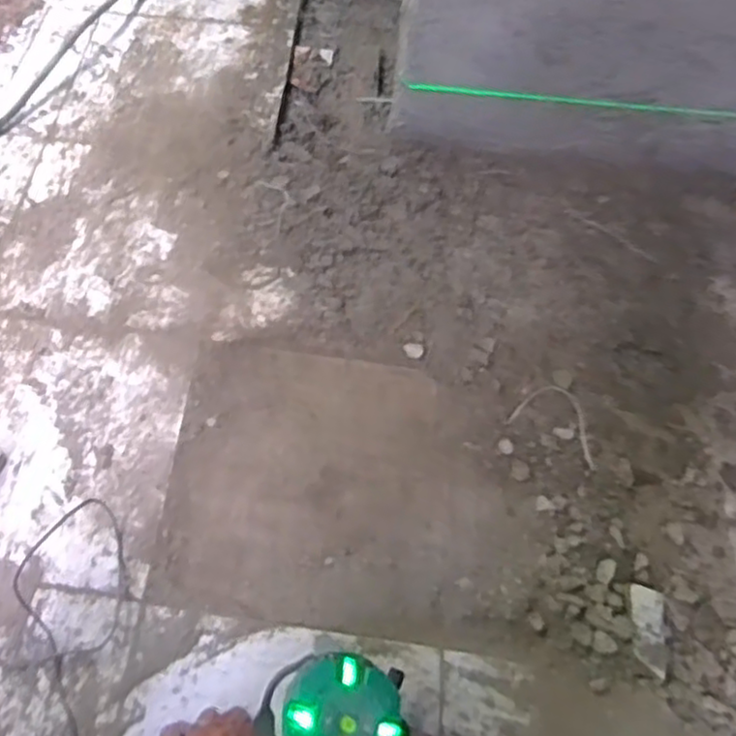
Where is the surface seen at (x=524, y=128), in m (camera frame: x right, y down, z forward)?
(0.219, -0.344, 0.957)

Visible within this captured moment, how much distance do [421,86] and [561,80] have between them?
0.588ft

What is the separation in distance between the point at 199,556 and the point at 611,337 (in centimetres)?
56.1

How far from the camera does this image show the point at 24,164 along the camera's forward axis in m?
0.911

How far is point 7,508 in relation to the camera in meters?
0.737

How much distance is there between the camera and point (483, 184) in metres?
0.977

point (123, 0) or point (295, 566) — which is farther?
point (123, 0)

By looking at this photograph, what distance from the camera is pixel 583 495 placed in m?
0.813

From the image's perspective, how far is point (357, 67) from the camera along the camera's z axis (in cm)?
106.7

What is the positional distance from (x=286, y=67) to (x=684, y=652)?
93.3cm

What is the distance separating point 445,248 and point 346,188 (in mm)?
165

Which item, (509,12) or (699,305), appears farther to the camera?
(699,305)

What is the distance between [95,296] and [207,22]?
1.887ft

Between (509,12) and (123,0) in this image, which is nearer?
(509,12)

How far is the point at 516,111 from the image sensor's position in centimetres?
93.4

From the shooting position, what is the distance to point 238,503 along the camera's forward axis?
0.773 m

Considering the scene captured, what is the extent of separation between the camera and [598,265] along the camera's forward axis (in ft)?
3.024

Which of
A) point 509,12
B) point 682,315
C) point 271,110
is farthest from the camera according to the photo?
point 271,110

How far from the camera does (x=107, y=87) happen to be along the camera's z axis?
993 mm

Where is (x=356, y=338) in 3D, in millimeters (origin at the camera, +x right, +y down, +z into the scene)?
(-18, -42, 862)

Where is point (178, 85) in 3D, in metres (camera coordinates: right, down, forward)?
(-0.306, -0.457, 1.007)

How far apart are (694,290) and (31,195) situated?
2.985 feet

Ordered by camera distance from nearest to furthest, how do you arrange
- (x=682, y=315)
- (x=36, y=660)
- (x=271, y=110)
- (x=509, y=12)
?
(x=36, y=660), (x=509, y=12), (x=682, y=315), (x=271, y=110)
